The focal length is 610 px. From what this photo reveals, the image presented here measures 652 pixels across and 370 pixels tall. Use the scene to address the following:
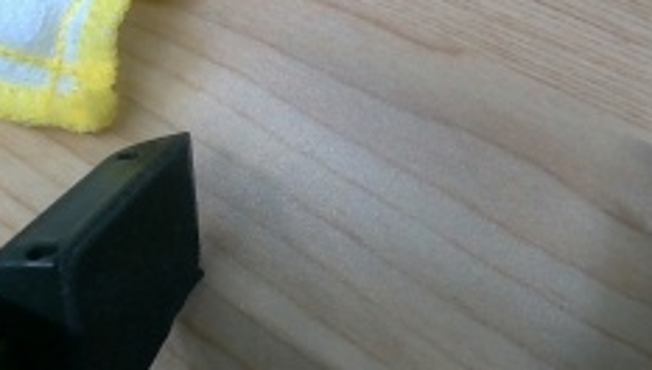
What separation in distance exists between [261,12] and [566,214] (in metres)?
0.072

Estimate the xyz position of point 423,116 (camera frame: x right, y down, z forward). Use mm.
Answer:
(19, -13, 113)

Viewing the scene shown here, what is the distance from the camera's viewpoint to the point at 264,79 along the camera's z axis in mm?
119

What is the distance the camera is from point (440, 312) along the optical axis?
9.8cm

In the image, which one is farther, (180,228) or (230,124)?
(230,124)

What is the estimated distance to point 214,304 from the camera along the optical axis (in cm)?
10.2

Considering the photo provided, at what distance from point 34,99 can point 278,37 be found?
0.150 feet

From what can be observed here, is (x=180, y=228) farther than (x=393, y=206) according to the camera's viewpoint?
No

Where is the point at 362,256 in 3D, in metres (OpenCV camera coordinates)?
(0.006, 0.012, 0.103)

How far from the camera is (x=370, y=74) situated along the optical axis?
0.118 meters

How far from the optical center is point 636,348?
94 millimetres

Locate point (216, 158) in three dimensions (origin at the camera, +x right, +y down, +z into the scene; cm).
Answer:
(-2.0, -0.5, 11.3)

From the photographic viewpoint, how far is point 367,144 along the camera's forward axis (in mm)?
112

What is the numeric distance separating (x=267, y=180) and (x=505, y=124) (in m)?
0.045

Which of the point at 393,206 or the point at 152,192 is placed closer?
the point at 152,192

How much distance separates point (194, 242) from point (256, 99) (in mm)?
31

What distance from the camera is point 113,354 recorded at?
0.072 metres

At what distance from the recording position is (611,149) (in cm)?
10.7

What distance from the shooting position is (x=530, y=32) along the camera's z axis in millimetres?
119

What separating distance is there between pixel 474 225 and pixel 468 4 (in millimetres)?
49

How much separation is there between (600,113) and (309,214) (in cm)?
5.8
